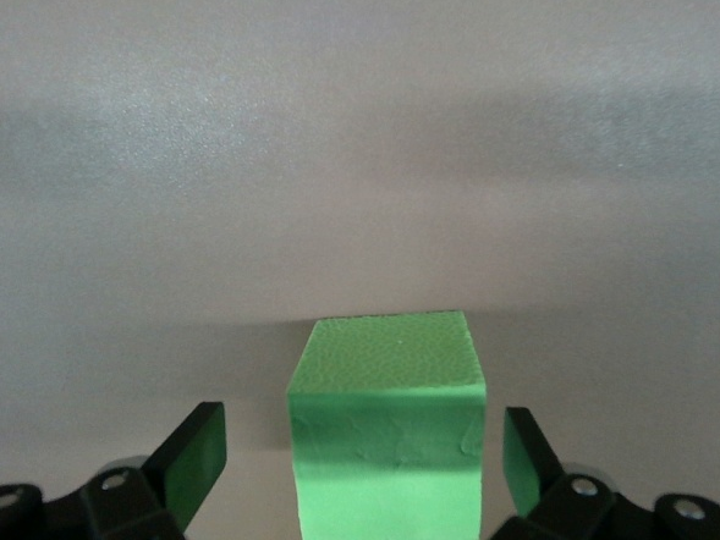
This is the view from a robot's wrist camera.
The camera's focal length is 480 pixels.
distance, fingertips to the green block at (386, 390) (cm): 3.0
